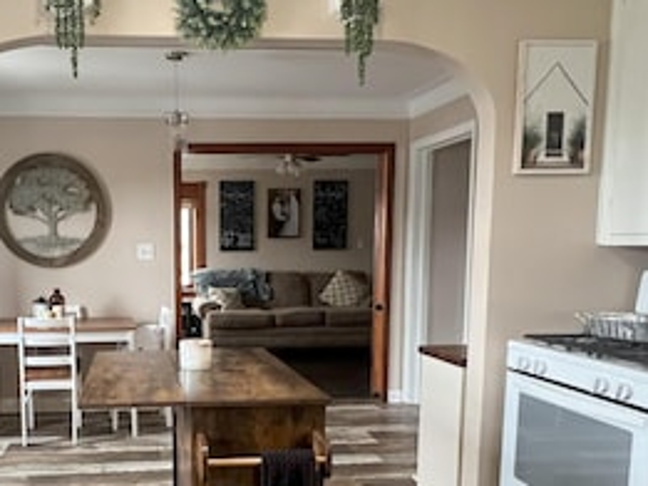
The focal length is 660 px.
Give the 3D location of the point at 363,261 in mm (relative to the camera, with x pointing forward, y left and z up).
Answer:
(8848, -418, -287)

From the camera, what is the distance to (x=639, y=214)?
9.28ft

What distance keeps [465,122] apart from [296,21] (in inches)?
85.3

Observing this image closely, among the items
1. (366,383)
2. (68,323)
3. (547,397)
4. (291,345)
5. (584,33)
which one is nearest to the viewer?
(547,397)

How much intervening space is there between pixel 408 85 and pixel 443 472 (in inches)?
111

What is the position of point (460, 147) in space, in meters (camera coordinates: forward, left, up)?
(5.53, -0.96, 0.68)

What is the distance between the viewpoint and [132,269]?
4.80 meters

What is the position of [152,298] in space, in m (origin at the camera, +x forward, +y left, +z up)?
(4.84, 1.32, -0.43)

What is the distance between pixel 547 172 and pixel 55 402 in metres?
3.54

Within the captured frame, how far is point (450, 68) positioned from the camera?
116 inches

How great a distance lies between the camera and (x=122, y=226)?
478 cm

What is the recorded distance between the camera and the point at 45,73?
3953mm

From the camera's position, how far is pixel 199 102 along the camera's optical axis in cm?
494

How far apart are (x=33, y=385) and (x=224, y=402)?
2.76 meters

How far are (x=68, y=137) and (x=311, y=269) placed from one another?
449 centimetres

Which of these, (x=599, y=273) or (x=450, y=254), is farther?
(x=450, y=254)

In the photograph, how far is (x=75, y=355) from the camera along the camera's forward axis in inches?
160

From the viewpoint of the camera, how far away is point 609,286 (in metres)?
3.02

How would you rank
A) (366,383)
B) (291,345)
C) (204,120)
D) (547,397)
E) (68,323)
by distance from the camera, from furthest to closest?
(291,345) > (366,383) > (204,120) > (68,323) > (547,397)

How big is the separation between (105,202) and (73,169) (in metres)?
0.33

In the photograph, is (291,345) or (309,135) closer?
(309,135)

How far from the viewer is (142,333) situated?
4.60 m

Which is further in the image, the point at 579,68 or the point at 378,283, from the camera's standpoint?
the point at 378,283
